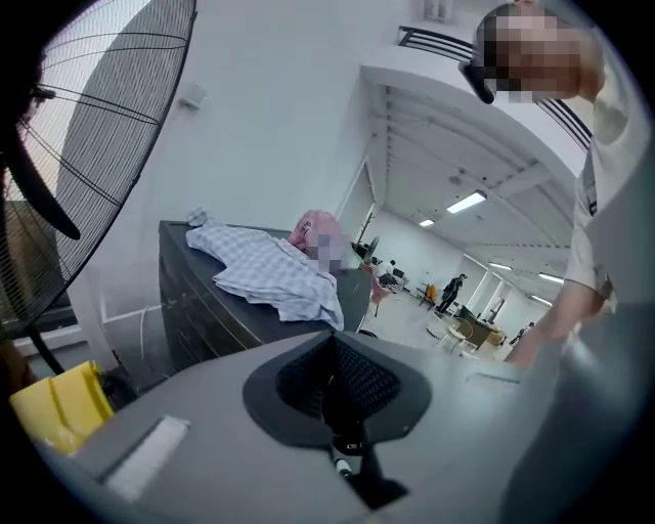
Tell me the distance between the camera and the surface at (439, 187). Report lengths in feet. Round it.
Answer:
8 feet
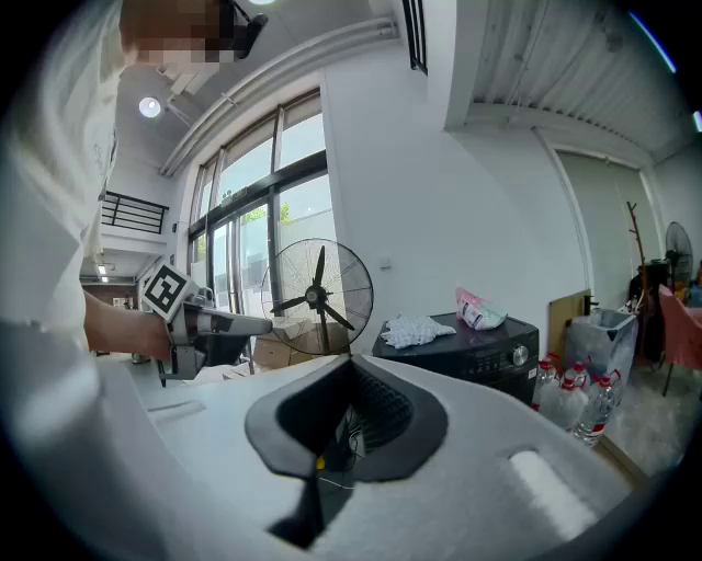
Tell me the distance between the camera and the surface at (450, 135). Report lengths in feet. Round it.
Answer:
4 feet
